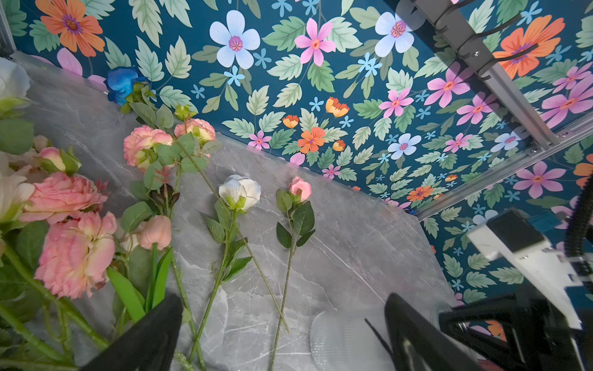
Suppose the lens is sharp at the distance of the deep blue flower near 122,76. Is the pink rose near 79,245 blurry from being in front of the focus or behind the focus?
Answer:
in front of the focus
Would the deep blue flower near 122,76 lead if the deep blue flower near 122,76 and the pink rose near 79,245 got reeled in toward the camera together?
Answer:
no
If you pan a magnifier downward starting at the photo's top edge, which of the pink rose near 79,245 or the deep blue flower near 122,76 does it pass over first?
Answer:
the deep blue flower
If this photo were printed on thin paper, held up to a light and viewed from the back, on which side would the close pink rosebud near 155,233 be: right or left?
Answer:
right
